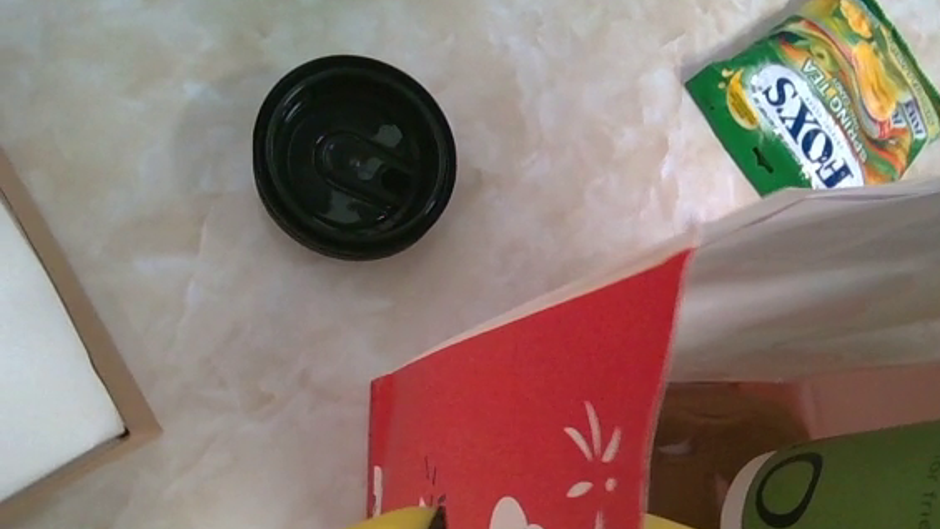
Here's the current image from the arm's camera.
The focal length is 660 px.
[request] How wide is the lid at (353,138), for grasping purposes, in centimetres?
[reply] Something like 8.8 centimetres.
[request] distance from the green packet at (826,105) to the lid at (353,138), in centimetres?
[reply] I get 28.0 centimetres.
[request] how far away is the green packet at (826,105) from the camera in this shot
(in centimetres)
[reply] The depth is 39.4 centimetres.
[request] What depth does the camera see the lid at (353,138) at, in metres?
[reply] Approximately 0.308 metres.
